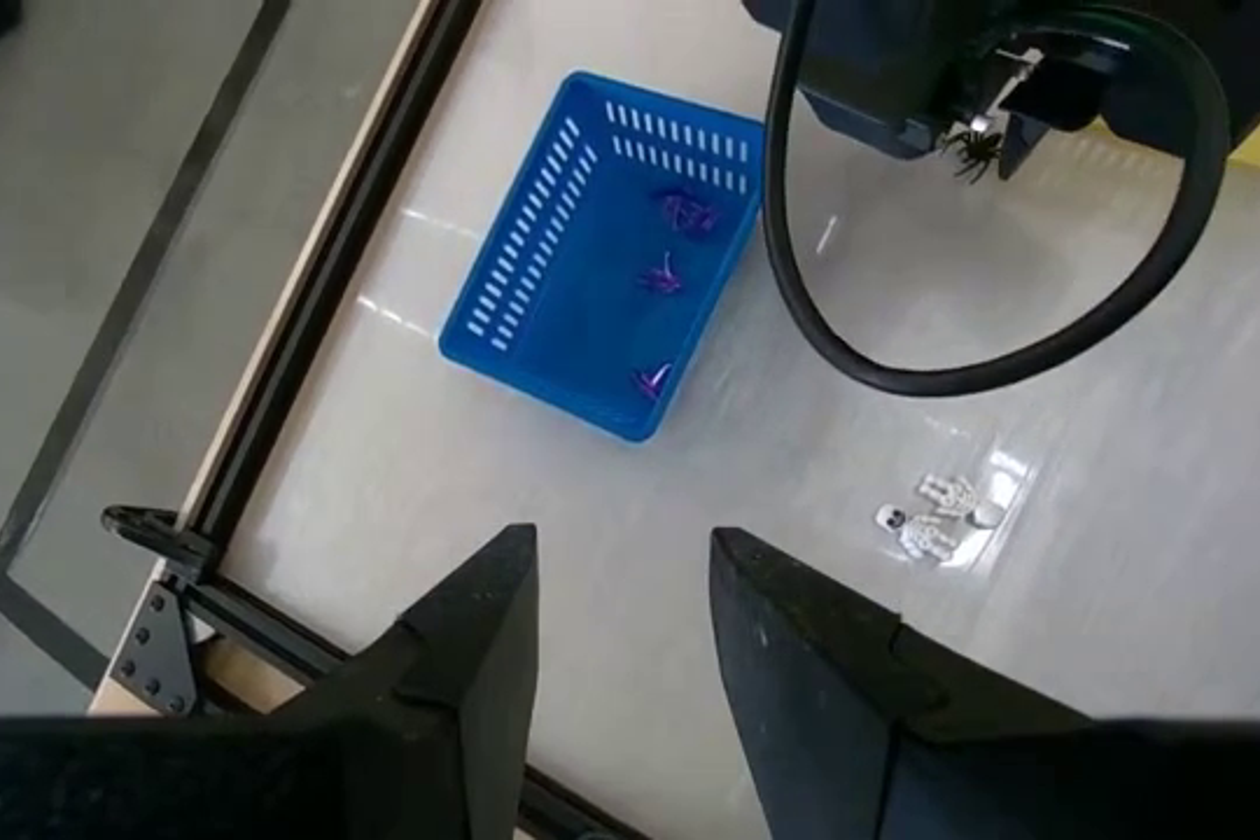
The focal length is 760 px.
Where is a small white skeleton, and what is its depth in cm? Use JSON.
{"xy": [920, 535], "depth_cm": 33.8}
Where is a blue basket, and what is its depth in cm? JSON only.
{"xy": [621, 232], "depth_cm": 39.9}
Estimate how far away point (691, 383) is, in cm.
38.1
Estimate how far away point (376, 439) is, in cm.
42.9
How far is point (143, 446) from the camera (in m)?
1.540
